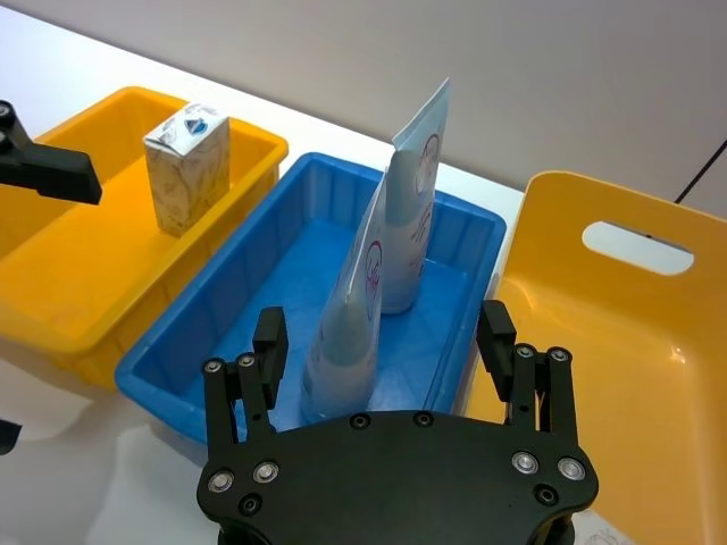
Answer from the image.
I want to know how far the spot at pixel column 709, row 371 is from the camera.
0.347 m

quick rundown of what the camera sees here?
A black two-finger gripper is reaching over a blue bin holding two upright pale packages. There's a yellow-orange bin on either side, and the left one has a small patterned carton in it. It all sits on a white surface against a plain light wall.

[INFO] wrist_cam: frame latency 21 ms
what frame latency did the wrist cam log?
21 ms

distance camera the small boxy pack at pixel column 187, row 165
0.324 m

Depth-wise, which is further back, the large yellow bin at pixel column 613, row 329 or the blue bin at pixel column 227, row 301?
the large yellow bin

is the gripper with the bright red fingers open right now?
The gripper's fingers are black, not red, and they're spread open.

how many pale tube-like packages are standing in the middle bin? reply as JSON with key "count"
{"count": 2}

